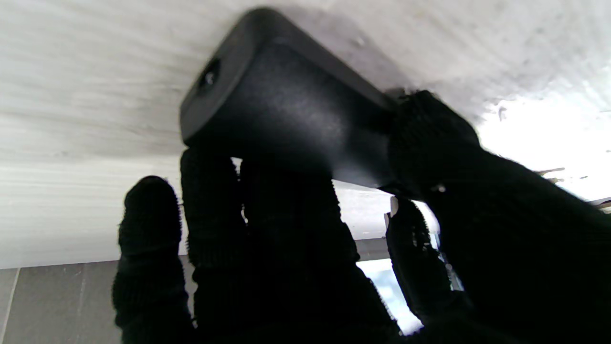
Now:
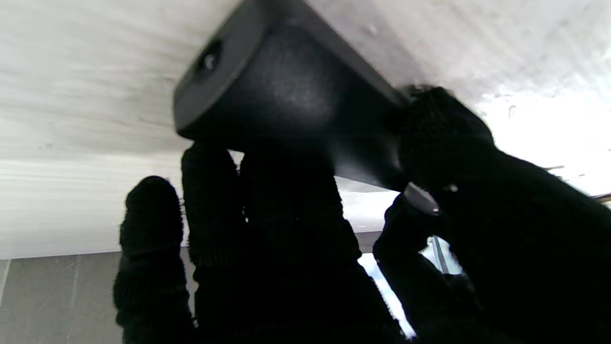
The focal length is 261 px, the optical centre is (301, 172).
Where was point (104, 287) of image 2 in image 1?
[111, 296]
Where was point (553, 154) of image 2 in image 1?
[551, 156]
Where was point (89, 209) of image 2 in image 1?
[99, 215]
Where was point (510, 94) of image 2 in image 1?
[498, 98]
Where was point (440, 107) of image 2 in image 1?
[426, 110]
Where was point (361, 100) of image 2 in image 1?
[353, 106]
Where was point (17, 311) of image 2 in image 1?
[25, 319]
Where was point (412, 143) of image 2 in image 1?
[403, 145]
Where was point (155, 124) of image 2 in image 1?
[164, 132]
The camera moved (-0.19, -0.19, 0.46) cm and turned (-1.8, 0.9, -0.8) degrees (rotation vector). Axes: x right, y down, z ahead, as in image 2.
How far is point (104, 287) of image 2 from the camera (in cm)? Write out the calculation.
In image 1: (111, 296)
Lens distortion: small
With the camera's turn undone = (111, 296) rotated by (1.8, -0.9, 0.8) degrees = (106, 285)
Parallax in x = 106 - 104 = 2 px, too small to triangulate
Depth ~ 33.6 cm
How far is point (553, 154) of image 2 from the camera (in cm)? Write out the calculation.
In image 1: (551, 156)
Lens distortion: small
With the camera's turn undone = (551, 156) rotated by (1.8, -0.9, 0.8) degrees = (544, 151)
Parallax in x = 544 - 553 = -9 px, too small to triangulate
Depth ~ 17.3 cm
